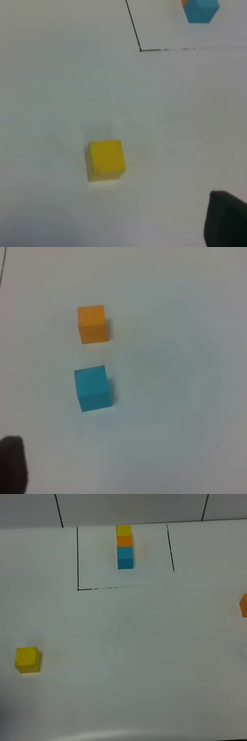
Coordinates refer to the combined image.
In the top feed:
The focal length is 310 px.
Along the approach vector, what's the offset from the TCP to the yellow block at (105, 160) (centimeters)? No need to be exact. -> 22 centimeters
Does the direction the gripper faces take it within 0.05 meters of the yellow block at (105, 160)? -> No
